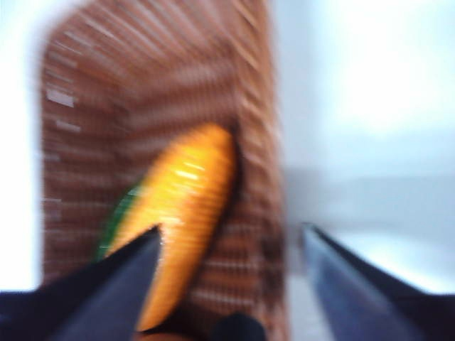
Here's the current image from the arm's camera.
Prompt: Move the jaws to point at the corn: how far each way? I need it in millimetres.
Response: left by 26 mm; up by 0 mm

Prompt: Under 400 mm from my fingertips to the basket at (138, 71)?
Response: yes

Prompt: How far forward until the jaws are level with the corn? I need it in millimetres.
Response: 53 mm

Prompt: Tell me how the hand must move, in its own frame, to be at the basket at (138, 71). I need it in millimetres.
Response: left by 74 mm; up by 53 mm; forward by 156 mm

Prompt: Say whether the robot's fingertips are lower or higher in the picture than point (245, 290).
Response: higher

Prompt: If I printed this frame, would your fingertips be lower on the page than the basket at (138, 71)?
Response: yes

